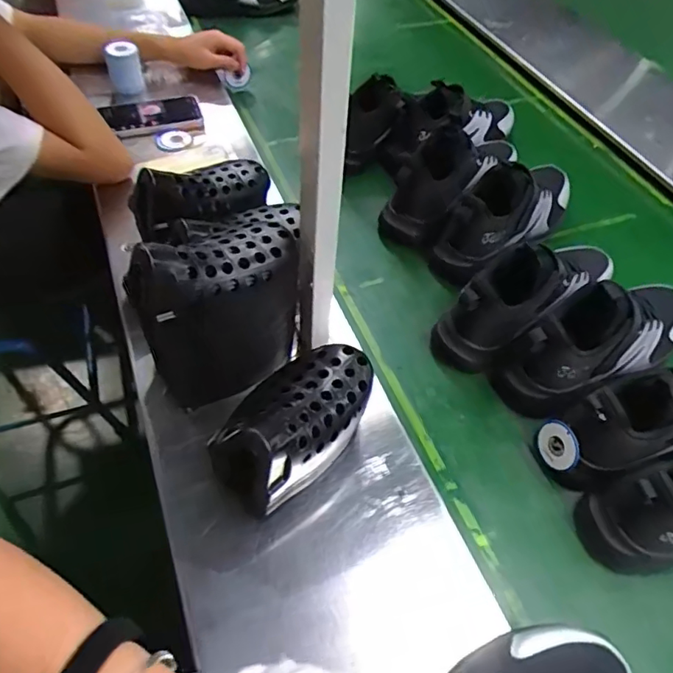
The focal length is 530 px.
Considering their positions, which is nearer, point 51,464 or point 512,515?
point 512,515

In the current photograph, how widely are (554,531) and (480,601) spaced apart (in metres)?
0.231

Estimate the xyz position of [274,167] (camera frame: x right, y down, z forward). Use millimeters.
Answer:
(-109, -295, 922)

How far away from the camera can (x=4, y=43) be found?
59.8cm

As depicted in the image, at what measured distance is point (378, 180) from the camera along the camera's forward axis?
0.799 meters

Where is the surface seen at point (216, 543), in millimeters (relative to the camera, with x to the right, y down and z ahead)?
(-101, 175, 447)

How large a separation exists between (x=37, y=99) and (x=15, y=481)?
37.64 inches

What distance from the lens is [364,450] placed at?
1.679 feet

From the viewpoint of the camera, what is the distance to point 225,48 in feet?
2.871

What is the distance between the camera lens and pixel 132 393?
139.4cm

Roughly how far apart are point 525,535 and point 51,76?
2.457 feet

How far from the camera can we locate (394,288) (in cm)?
67.9

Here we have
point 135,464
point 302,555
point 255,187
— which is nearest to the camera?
point 302,555

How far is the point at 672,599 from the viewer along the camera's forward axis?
1.525ft

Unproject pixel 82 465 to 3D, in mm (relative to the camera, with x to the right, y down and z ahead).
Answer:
(-614, 312, 1275)

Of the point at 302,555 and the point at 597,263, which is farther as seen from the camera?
the point at 597,263

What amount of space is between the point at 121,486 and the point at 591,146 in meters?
1.235

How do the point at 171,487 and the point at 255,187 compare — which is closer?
the point at 171,487

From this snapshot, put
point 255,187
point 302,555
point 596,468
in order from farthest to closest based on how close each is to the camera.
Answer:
point 255,187 → point 596,468 → point 302,555

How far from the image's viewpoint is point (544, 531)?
49.9 cm

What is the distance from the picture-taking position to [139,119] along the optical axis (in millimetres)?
804

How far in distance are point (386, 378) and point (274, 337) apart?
160mm

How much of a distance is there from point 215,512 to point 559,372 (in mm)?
356
